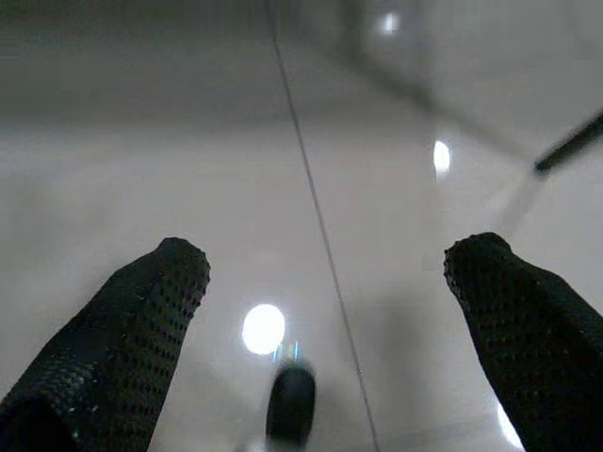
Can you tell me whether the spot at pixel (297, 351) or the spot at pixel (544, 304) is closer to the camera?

The spot at pixel (544, 304)

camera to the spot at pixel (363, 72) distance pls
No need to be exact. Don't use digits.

Seventy-seven centimetres

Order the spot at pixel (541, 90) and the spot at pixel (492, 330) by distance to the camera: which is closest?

The spot at pixel (492, 330)

